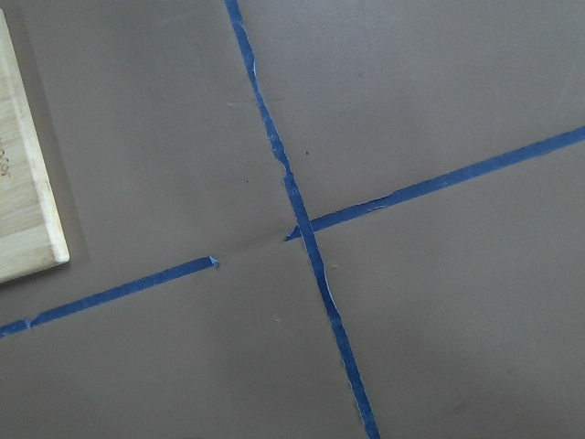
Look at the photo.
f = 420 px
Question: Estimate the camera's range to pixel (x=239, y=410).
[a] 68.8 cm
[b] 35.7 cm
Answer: [b] 35.7 cm

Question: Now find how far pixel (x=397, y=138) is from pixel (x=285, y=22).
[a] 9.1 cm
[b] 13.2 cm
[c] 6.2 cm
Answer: [b] 13.2 cm

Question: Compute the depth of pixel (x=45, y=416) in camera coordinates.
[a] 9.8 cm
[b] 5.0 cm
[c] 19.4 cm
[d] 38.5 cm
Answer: [d] 38.5 cm

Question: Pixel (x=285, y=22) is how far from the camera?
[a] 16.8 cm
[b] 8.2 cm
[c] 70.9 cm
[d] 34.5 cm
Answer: [d] 34.5 cm

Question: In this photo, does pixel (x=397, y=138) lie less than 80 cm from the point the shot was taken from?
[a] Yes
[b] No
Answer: [a] Yes

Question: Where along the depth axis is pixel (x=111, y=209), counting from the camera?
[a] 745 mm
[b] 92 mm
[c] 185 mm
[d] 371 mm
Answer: [d] 371 mm

